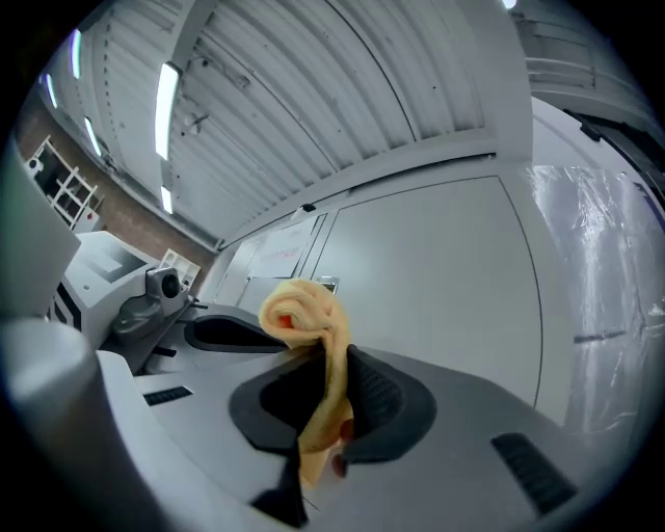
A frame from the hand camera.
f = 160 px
[request] From this vantage point, how far off is the cloth at 301,309, in inches? Format: JSON
[reply] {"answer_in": 3.7}
[request] How far is pixel 261,257 located from the cloth at 301,309, in inches? Format: JSON
[reply] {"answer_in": 15.0}
[request] Now find how far pixel 265,203 is from pixel 439,223. Measure in inches. Format: JSON
[reply] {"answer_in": 95.6}
[request] Compute the depth of pixel 368,156 in camera coordinates. Measure in inches. Format: JSON
[reply] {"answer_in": 44.9}
